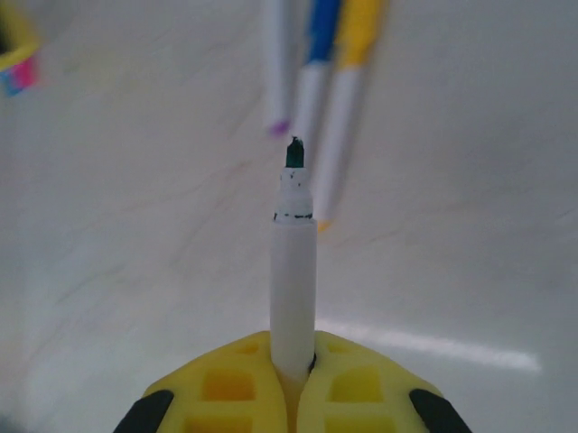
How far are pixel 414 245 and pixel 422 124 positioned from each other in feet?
0.166

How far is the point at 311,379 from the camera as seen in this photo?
6.6 cm

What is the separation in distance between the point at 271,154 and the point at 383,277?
0.259 ft

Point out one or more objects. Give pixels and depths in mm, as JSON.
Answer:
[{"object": "uncapped white pen", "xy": [293, 262], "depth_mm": 64}]

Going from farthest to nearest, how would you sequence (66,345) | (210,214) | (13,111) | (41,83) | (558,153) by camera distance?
(66,345) → (13,111) → (41,83) → (210,214) → (558,153)

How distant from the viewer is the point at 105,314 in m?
0.268

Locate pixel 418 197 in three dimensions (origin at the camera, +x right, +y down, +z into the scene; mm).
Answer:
(56, -9, 147)

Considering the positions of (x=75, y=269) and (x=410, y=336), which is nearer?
(x=410, y=336)

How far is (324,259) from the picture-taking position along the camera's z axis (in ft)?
0.566

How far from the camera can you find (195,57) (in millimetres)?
187

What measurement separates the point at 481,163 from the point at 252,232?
111 mm

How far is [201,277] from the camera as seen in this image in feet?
0.699

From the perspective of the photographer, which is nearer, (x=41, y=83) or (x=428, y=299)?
(x=428, y=299)

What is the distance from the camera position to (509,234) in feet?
0.439

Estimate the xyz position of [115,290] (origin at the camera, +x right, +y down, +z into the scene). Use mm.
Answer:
(-123, 53, 256)

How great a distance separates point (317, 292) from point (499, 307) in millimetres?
79

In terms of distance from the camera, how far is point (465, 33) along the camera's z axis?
0.129 m

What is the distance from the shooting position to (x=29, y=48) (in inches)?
8.05
